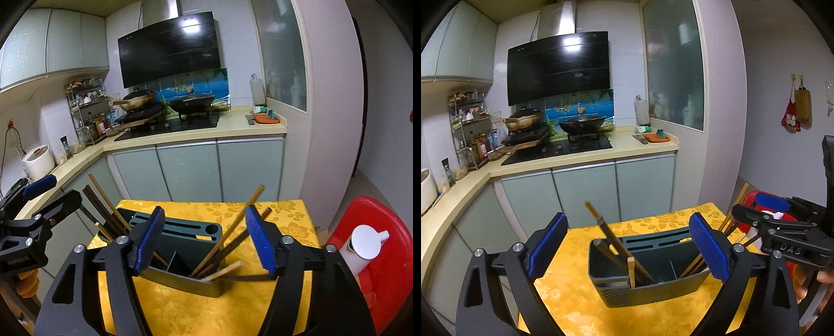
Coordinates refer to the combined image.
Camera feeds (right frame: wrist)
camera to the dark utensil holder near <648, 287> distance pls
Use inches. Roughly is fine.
8in
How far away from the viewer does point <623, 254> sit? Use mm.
183mm
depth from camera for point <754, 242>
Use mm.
445mm
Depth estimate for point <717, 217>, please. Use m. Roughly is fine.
0.48m
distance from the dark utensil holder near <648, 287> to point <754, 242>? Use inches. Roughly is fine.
22in
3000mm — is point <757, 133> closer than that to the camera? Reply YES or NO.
YES
